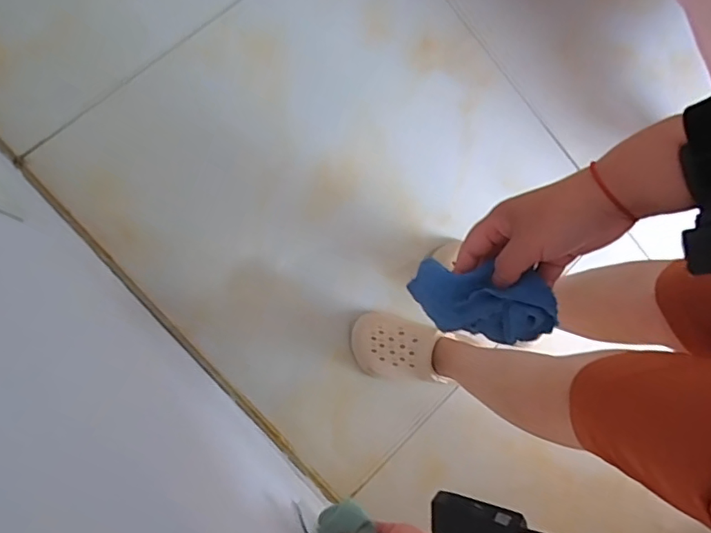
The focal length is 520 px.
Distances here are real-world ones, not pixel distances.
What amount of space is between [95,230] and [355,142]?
0.495 metres

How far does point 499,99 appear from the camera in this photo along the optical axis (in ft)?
3.382

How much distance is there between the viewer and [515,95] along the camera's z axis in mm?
1037

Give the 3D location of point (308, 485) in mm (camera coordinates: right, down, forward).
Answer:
(-74, 344, 812)

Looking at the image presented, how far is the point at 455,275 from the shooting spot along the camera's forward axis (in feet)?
1.371

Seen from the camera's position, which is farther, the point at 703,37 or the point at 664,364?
the point at 703,37

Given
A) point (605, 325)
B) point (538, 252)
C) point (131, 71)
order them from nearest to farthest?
point (538, 252)
point (605, 325)
point (131, 71)

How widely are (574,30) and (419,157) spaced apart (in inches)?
16.95

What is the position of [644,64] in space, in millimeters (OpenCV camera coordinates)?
(623, -434, 1112)

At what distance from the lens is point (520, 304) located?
15.48 inches

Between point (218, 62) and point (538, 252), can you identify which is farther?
point (218, 62)

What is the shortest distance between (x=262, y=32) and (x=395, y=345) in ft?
2.007

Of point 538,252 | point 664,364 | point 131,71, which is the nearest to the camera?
point 538,252

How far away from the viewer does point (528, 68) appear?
113.9 cm

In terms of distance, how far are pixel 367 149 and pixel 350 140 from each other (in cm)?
3.7

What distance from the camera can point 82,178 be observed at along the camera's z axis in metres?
0.836

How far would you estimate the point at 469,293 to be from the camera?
413mm

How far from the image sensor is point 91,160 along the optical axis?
0.848 meters

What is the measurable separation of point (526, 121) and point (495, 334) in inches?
28.85

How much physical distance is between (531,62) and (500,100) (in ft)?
0.576

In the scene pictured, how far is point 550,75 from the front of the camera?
114.1 cm

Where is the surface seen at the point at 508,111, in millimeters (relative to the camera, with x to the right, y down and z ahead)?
(307, -312, 1038)

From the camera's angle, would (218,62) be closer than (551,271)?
No
